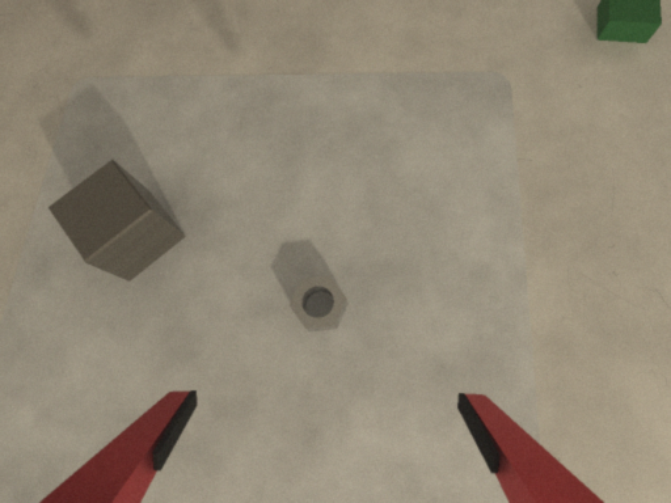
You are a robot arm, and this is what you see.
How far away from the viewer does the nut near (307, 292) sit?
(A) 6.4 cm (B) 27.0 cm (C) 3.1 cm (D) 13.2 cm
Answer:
(B)
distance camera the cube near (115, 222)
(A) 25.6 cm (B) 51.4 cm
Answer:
(A)
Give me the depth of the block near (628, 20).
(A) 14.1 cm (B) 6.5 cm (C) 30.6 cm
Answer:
(C)
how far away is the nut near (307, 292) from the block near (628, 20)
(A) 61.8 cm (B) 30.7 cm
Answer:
(B)
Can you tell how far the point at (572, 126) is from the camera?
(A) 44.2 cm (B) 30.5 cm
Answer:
(B)
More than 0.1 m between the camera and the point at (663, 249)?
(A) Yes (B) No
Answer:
(A)
